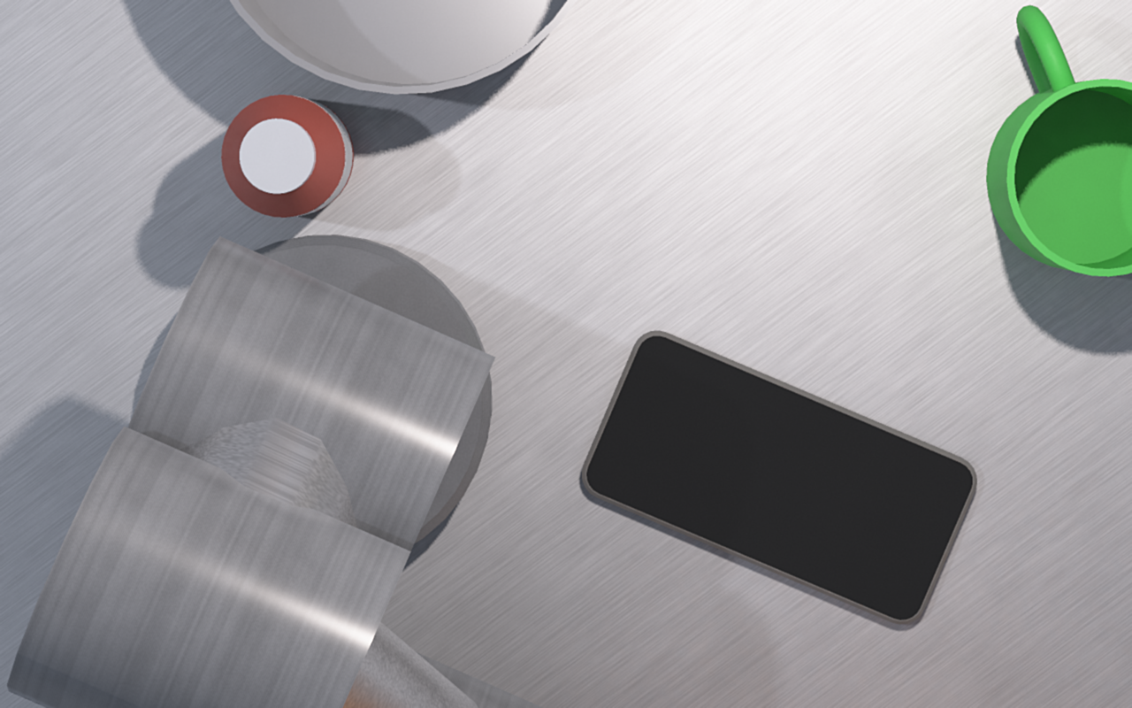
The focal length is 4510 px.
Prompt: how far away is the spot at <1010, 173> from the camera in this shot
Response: 1.84 m

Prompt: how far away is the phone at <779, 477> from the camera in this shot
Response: 1.93 m

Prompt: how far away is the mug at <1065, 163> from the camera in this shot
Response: 1.93 m

